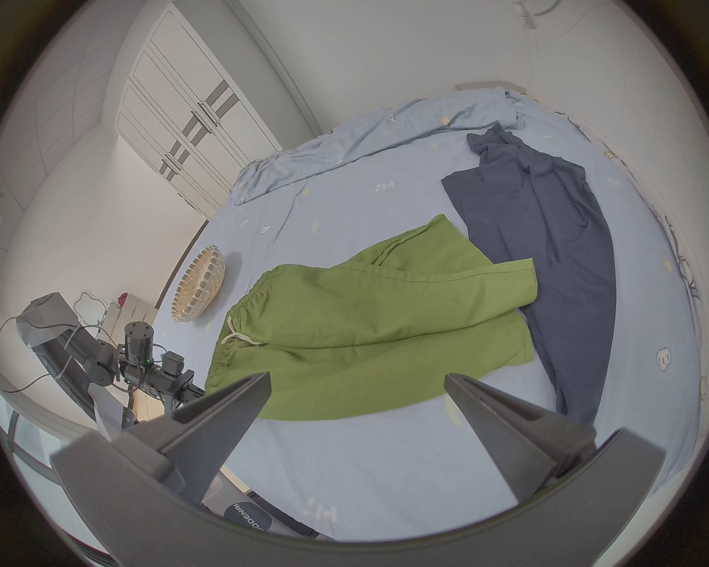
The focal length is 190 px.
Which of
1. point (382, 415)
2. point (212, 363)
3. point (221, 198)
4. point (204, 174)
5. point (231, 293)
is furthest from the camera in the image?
point (221, 198)

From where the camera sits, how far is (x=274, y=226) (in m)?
0.56

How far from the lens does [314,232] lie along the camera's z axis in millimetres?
456

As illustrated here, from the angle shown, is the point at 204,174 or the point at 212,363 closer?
the point at 212,363

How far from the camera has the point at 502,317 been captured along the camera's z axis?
19.8 cm

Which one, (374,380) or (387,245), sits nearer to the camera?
(374,380)

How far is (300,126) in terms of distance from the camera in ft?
4.02

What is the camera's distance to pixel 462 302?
0.702ft

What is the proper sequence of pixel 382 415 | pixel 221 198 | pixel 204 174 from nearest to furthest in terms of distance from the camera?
pixel 382 415 → pixel 204 174 → pixel 221 198

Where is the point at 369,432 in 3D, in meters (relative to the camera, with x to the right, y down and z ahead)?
(0.019, 0.184, 0.201)

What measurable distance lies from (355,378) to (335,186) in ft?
1.70

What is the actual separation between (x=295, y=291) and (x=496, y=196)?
39.8 centimetres

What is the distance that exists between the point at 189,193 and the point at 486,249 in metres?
2.56

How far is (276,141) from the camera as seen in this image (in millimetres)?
1055

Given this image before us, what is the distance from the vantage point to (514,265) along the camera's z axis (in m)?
0.20

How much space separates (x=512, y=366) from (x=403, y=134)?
0.68 m

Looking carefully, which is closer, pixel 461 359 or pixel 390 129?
pixel 461 359

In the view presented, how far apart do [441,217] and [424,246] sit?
0.06 meters

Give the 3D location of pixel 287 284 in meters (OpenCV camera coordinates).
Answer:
(-0.121, 0.002, 0.334)

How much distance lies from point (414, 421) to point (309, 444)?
0.493 ft

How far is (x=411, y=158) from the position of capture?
46.9 cm

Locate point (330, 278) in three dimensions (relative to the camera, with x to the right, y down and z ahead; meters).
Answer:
(-0.042, -0.009, 0.329)

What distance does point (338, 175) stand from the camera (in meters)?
0.57
